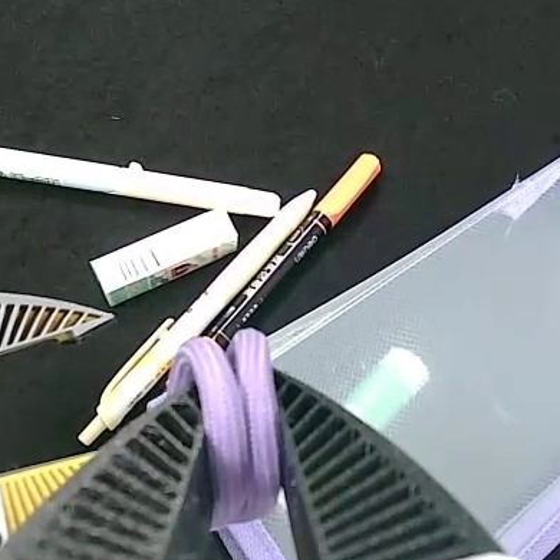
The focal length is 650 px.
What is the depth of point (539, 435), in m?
0.271
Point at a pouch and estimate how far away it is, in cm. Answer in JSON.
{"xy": [523, 332], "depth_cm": 28.6}
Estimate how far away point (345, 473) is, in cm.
10.2
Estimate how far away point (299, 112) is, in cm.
31.5
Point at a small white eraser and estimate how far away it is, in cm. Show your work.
Location: (162, 257)
Endpoints: (99, 285), (232, 226)
Size in the image = √((232 − 99)² + (285 − 226)²) = 145 px
True size ≈ 6.0 cm
Depth = focal length × true size ÷ size in the image = 650 × 6.0 ÷ 145 = 26.9 cm
